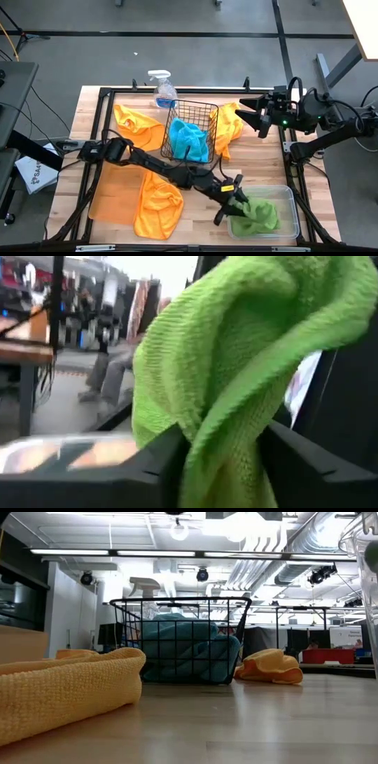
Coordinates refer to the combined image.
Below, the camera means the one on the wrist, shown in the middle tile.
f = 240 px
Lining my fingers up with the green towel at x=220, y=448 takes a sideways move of 0.005 m to the left.
